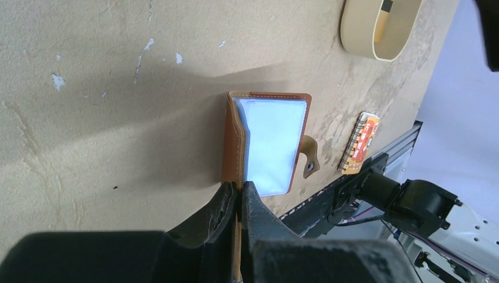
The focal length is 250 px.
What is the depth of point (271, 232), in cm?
7.6
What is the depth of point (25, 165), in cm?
13.9
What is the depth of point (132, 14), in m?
0.145
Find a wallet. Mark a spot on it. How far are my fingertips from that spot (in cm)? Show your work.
Where the fingertips would meet: at (240, 186), depth: about 14.8 cm
Wallet: at (265, 141), depth: about 21.6 cm
Ahead = object depth - fingertip depth = 21.6 - 14.8 = 6.8 cm
Right of the fingertips: about 1.8 cm
Down from the fingertips: about -2.7 cm
Total distance = sqrt(ahead^2 + right^2 + down^2) = sqrt(6.8^2 + 1.8^2 + (-2.7)^2) = 7.5 cm
